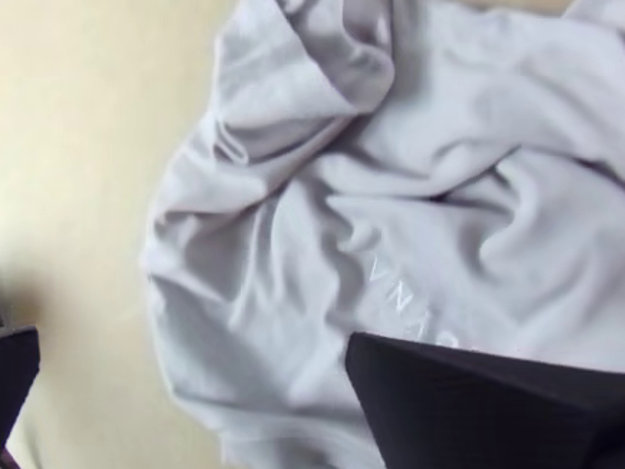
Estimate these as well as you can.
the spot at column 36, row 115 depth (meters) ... 0.373
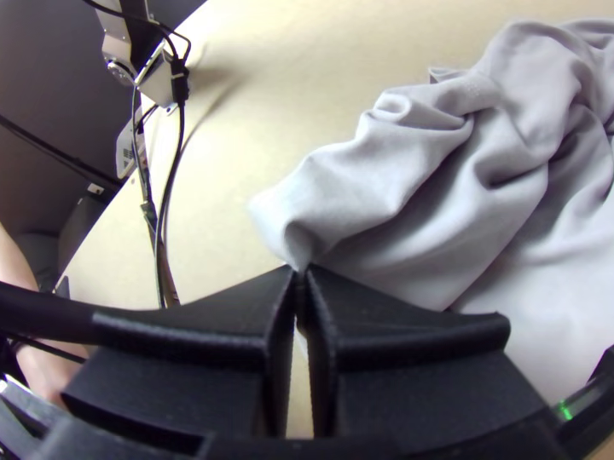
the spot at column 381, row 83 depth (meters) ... 0.211
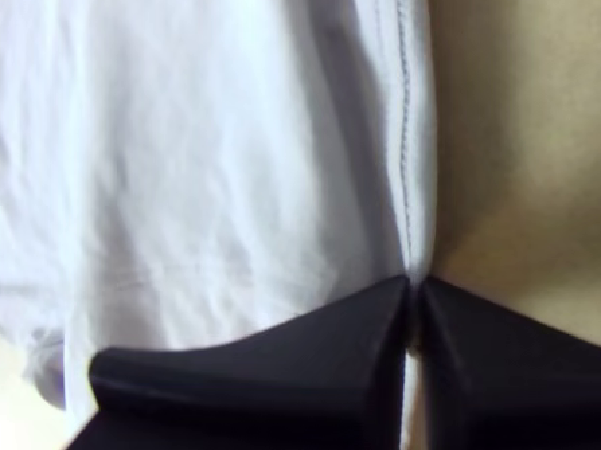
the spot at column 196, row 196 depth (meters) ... 0.148
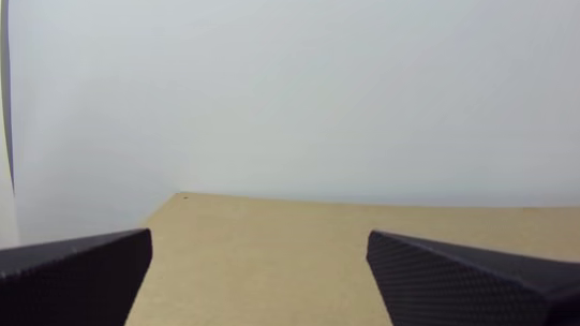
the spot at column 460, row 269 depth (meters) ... 0.066
